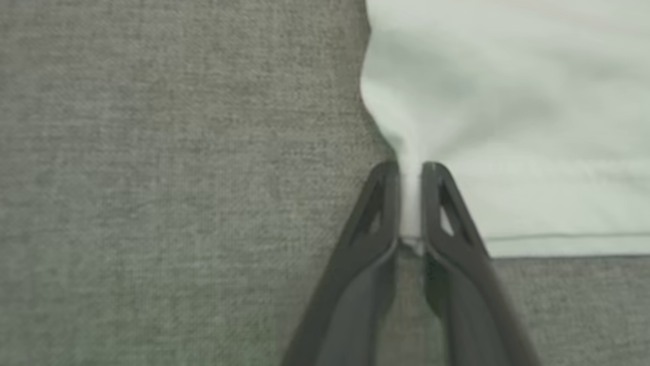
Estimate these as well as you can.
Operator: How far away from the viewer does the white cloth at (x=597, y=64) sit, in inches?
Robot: 4.0
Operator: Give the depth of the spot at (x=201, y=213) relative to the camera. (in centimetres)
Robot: 9.7
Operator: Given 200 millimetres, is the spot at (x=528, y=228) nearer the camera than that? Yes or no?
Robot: yes
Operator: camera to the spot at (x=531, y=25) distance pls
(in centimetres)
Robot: 10.3
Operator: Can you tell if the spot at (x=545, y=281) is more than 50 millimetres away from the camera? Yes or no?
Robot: yes
